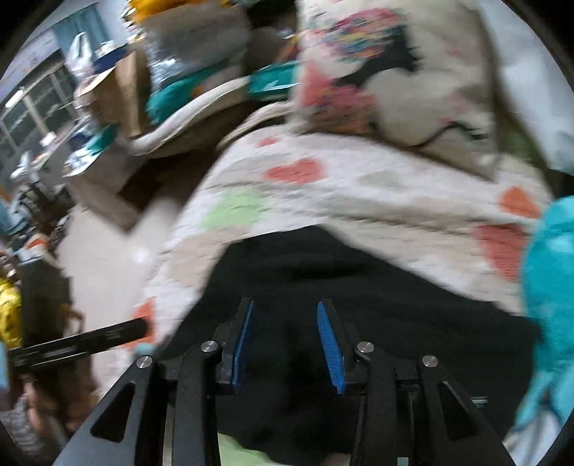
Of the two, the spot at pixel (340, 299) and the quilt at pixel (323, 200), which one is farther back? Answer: The quilt at pixel (323, 200)
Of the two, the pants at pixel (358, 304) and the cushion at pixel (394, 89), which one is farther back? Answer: The cushion
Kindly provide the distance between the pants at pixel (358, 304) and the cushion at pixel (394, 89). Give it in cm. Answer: 29.1 cm
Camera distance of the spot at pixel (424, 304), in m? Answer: 0.169 m
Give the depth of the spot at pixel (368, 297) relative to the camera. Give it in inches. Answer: 7.5 in
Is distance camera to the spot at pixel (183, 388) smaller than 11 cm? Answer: Yep
